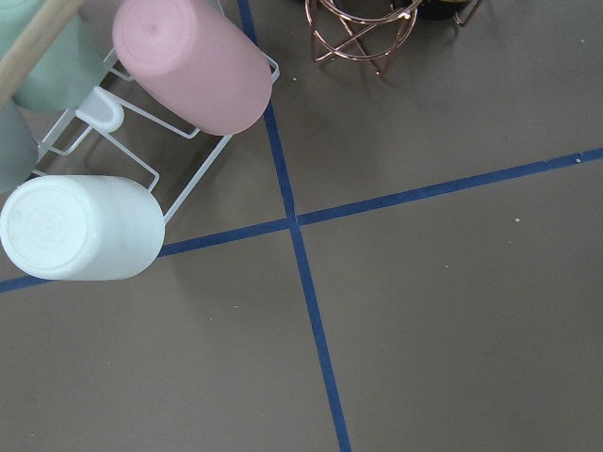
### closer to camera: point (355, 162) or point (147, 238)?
Point (147, 238).

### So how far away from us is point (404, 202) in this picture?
40 centimeters.

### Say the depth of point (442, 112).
40 centimeters.

